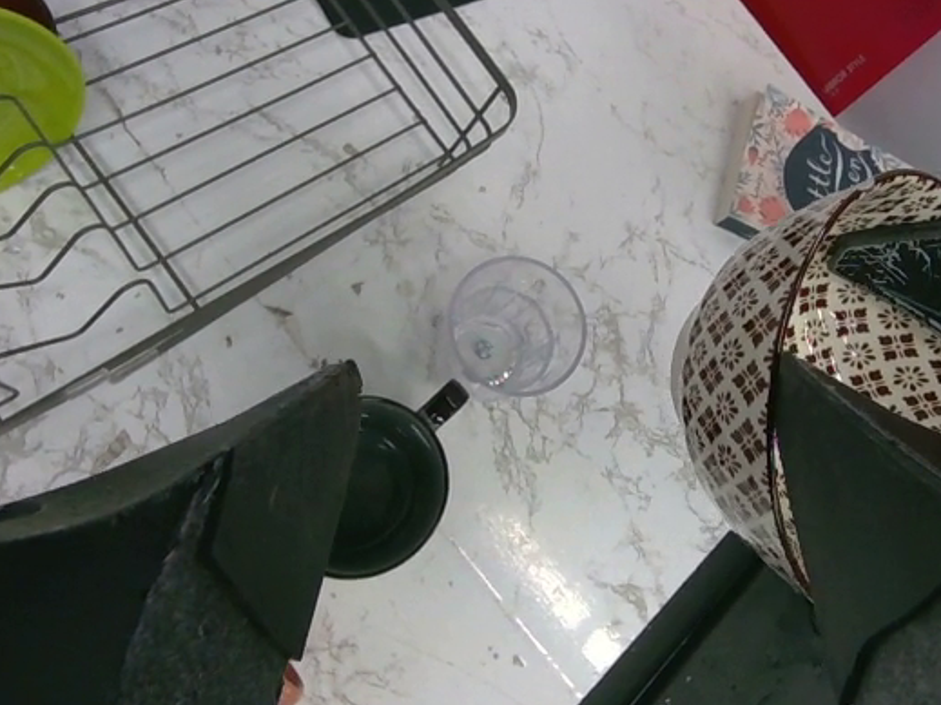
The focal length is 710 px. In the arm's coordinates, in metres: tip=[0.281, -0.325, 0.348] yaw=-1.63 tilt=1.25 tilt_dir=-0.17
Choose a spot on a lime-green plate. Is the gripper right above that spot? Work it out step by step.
Lime-green plate: pixel (29, 66)
Going straight down, the gripper lands at: (388, 490)
Offset right in the image: about -0.207 m
Offset up in the image: about 0.195 m
Image right, in the arm's axes = (cos(yaw), sin(yaw)) = (cos(-1.63), sin(-1.63)) = (-0.059, -0.998)
Image up, in the arm's axes = (-sin(yaw), cos(yaw)) = (0.998, -0.059)
Move = offset right * image right + offset up * image up = -0.207 * (-0.059, -0.998) + 0.195 * (0.998, -0.059) = (0.207, 0.195) m
New position = tip + move = (0.281, -0.325) + (0.207, 0.195) = (0.488, -0.130) m
Length of the move = sqrt(0.207^2 + 0.195^2) = 0.284 m
Lined up (within 0.02 m)? 0.284 >= 0.02, so no
